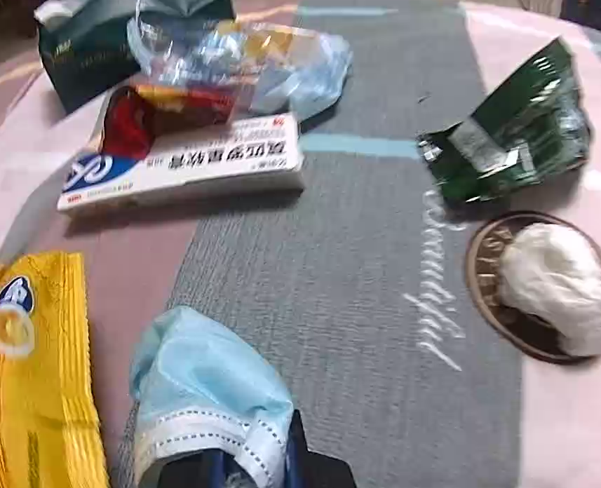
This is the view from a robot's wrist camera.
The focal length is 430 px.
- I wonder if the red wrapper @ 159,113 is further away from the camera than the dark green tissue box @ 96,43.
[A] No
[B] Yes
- A
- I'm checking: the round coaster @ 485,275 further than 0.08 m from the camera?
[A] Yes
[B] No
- A
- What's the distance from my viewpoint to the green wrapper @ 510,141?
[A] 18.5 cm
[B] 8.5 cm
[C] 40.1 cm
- A
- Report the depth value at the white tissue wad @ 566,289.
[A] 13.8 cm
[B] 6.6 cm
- A
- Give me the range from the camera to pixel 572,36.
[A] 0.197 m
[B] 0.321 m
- B
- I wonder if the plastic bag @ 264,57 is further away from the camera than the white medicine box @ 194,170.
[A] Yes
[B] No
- A
